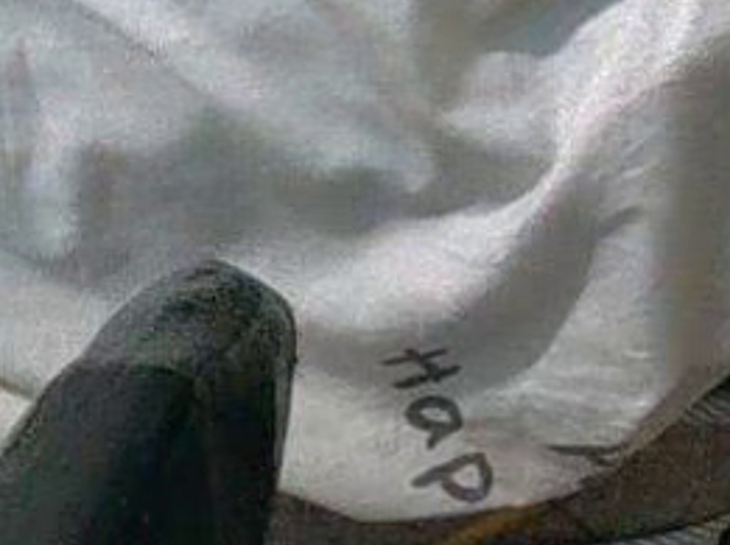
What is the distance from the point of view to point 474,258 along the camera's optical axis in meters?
0.26

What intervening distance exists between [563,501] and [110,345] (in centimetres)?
29.2

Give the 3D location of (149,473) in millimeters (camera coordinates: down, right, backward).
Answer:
(12, -12, -69)

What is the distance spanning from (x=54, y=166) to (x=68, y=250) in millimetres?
20

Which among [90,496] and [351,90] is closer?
[90,496]

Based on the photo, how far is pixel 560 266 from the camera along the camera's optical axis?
26.0 centimetres

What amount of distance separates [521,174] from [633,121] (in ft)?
0.09

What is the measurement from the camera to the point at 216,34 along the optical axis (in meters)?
0.24

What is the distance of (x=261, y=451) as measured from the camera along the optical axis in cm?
9.5

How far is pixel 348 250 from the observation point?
0.27m

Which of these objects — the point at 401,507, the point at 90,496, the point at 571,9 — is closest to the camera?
the point at 90,496

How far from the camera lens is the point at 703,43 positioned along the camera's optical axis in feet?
0.79

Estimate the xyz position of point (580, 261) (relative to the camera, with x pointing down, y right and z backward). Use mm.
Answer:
(-3, 50, -259)

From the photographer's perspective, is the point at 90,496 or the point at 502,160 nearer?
the point at 90,496

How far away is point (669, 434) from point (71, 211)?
0.19 meters

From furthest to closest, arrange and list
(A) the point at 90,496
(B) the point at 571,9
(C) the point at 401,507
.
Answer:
(C) the point at 401,507 > (B) the point at 571,9 > (A) the point at 90,496

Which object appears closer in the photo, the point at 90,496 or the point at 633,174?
the point at 90,496

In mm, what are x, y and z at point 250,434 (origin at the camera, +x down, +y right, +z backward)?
(12, -9, -90)

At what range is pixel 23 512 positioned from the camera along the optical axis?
6.6cm

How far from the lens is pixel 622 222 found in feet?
0.83

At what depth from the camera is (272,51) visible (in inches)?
9.60

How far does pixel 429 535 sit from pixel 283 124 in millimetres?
164
